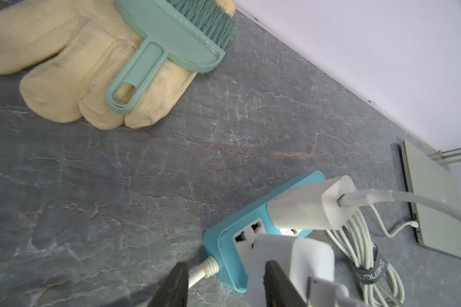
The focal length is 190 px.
Query: Is the pointing axis of your fingers within 1.7 cm of the blue power strip at [219, 245]?
[A] Yes [B] No
Result: B
Query: whats the distance to the green brush at [186, 30] from the gripper fingers
[A] 5.5 cm [B] 11.0 cm [C] 44.0 cm [D] 22.0 cm
Result: D
Query: Still short of the cream glove at [11, 40] after the jaws advance 7 cm straight ahead?
[A] No [B] Yes
Result: B
Query: Relative to the gripper's current aim, how far over and up or down is the cream glove at [11, 40]?
[A] 15.0 cm to the left, 10.2 cm up [B] 15.0 cm to the right, 10.2 cm down [C] 15.0 cm to the right, 10.2 cm up [D] 15.0 cm to the left, 10.2 cm down
Result: A
Query: How far away from the viewer does the blue power strip at [219, 245] sit?
[A] 8.7 cm [B] 26.4 cm [C] 15.1 cm
Result: C
